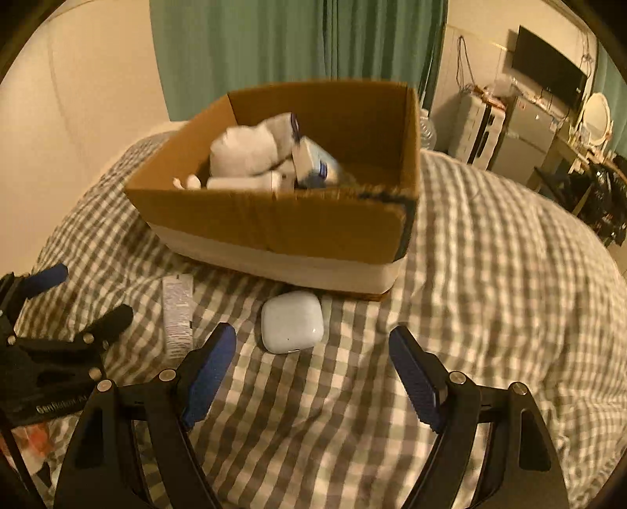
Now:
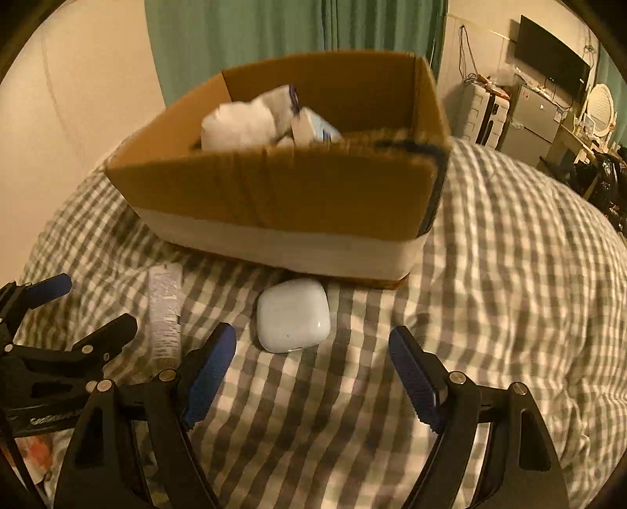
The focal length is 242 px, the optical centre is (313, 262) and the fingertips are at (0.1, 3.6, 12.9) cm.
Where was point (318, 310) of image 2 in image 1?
[314, 317]
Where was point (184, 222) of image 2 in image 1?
[196, 239]
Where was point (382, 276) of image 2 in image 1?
[367, 291]
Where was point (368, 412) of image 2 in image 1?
[354, 404]
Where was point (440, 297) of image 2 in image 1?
[419, 308]
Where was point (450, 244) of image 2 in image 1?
[430, 262]
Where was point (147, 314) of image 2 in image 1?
[161, 320]
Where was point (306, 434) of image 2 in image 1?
[302, 423]
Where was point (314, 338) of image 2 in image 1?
[309, 341]
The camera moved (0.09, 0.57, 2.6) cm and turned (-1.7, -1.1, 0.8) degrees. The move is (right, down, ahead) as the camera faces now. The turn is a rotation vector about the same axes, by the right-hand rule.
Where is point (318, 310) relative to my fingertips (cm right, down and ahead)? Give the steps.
Match in image 1: (314, 317)
Lens distortion: small
Without the rotation = (314, 317) rotated by (1.7, 1.1, -0.8) degrees = (319, 309)
Shift in x = 319 - 318 = 1 px, too small to triangulate
Depth ≈ 13.0 cm
Right of the camera = (x - centre x) · depth / focal length = (318 - 313) · 13.0 / 242 = 0.3 cm
Down from the camera = (y - centre y) · depth / focal length = (310 - 262) · 13.0 / 242 = 2.6 cm
From the fingertips = (right, down, depth) - fingertips = (0.3, 2.6, 13.0) - (0.1, 3.6, 12.9) = (0.2, -1.0, 0.1) cm
Would closing now pinch that exact spot? yes
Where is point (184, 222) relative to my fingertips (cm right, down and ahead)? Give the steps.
Match in image 1: (196, 239)
Lens distortion: too large to triangulate
Depth ≈ 12.8 cm
Right of the camera ≈ -7.7 cm
Down from the camera ≈ -2.4 cm
From the fingertips = (right, down, depth) - fingertips = (-7.7, -2.4, 12.8) - (0.1, 3.6, 12.9) = (-7.8, -6.0, -0.1) cm
Would closing now pinch that exact spot? no
